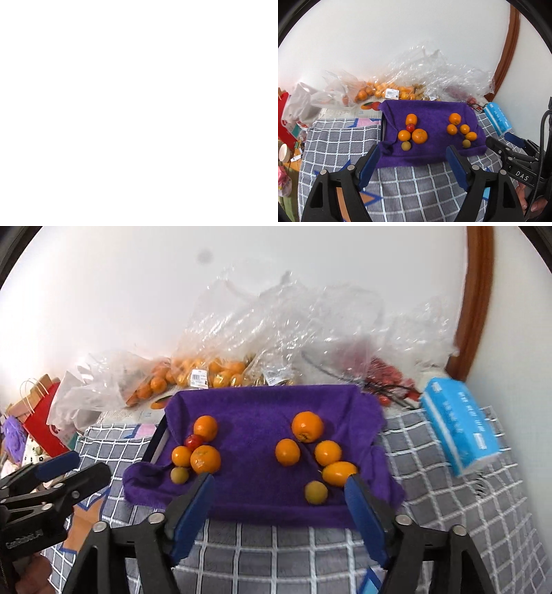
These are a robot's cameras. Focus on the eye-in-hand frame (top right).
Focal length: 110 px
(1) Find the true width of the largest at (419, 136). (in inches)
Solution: 1.6 inches
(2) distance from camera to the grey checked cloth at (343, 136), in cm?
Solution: 26.2 centimetres
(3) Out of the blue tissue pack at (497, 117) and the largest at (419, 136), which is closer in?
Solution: the largest
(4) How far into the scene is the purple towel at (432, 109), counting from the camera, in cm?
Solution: 38.2 centimetres
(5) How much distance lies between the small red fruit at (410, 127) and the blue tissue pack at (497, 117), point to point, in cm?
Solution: 37.8 centimetres
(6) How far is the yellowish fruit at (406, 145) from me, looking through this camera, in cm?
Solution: 25.7 centimetres
